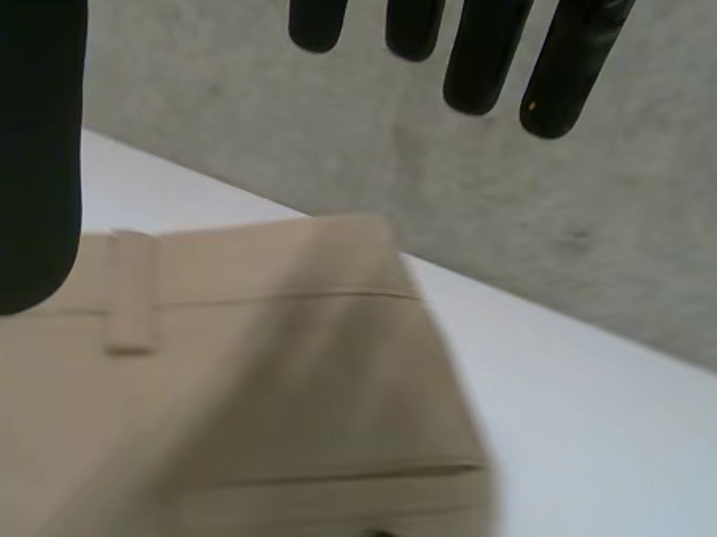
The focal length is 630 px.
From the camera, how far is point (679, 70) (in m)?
0.534

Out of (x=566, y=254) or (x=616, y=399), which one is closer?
(x=616, y=399)

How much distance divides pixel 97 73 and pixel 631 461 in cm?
70.7

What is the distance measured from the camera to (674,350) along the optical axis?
0.592 metres

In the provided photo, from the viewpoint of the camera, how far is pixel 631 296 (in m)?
0.595

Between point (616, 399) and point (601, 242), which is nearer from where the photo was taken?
point (616, 399)

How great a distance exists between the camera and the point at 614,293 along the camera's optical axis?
0.600 metres

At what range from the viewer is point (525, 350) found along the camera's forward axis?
0.514 metres

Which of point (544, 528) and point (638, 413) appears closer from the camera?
point (544, 528)

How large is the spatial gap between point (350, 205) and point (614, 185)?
25.8cm

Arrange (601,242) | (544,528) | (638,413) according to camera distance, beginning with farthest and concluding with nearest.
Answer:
(601,242) → (638,413) → (544,528)

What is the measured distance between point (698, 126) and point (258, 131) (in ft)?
1.407

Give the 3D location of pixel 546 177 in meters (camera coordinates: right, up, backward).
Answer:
(0.175, 0.086, -0.595)

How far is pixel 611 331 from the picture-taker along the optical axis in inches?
23.92

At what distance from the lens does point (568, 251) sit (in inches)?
23.82

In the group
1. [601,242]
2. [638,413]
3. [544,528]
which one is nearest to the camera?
[544,528]

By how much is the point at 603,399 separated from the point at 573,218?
0.191m

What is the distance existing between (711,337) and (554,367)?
181 mm

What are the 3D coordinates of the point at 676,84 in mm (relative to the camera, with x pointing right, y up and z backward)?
(269, 156, -538)

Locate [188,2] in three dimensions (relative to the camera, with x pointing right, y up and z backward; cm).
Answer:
(-19.4, 30.5, -68.3)

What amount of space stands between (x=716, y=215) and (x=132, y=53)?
2.108 feet

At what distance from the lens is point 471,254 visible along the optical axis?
25.18 inches

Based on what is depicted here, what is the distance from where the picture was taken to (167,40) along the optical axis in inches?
27.76
